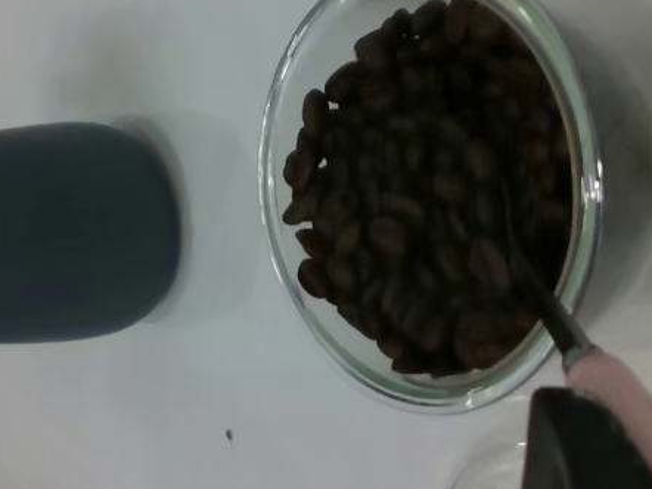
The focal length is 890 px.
- What is the distance between the camera and pixel column 111, row 175? No need to be exact.
- 36 centimetres
- Camera distance of pixel column 289, row 265? No need to be exact.
- 21 centimetres
- How much larger is the depth of pixel column 283, row 312 than that of pixel column 370, row 185? No need to be exact.
- 14 centimetres
- what depth is pixel column 614, row 189 at
No need to be exact.
- 23 centimetres
- What is the distance between the camera and the beans located at column 434, row 186? No need to be exact.
- 18 centimetres
- How far away does pixel column 289, row 480 sit from the point where this was shot? No need to be exact.
- 34 centimetres
- Range to pixel column 208, row 8? No need to be exact.
- 35 centimetres
- How far does pixel column 208, row 8 sit from pixel column 370, row 185? No need to be exact.
- 18 centimetres
